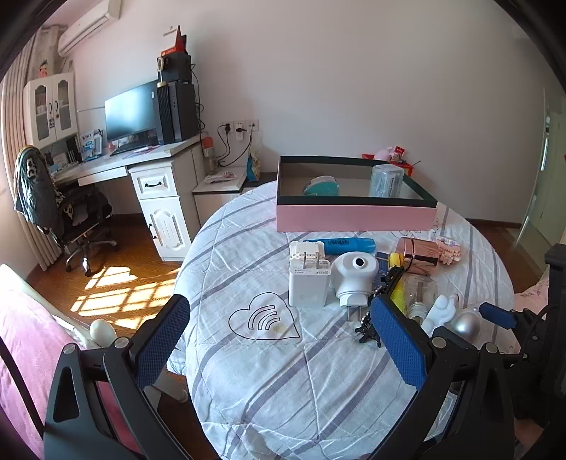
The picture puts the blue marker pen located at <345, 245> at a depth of 0.285 meters.
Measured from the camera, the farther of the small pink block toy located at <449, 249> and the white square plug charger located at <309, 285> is the small pink block toy.
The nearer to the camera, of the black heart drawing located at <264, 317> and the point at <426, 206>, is the black heart drawing located at <264, 317>.
